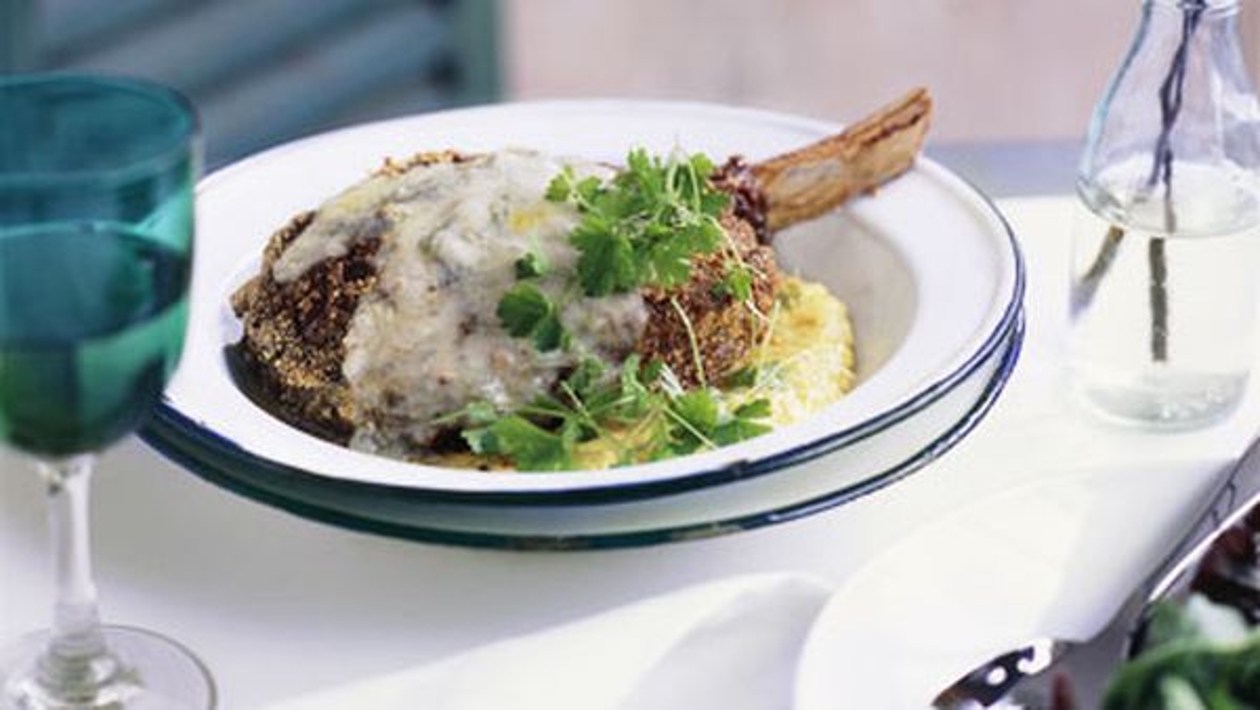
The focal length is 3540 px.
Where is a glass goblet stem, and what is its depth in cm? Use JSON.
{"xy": [72, 589], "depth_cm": 90.8}
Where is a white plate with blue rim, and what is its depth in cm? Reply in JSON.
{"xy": [786, 473], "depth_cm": 97.0}
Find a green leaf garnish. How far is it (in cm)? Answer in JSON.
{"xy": [643, 221], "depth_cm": 104.8}
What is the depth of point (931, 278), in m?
1.08
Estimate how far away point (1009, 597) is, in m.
0.94
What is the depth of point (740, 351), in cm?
106.7
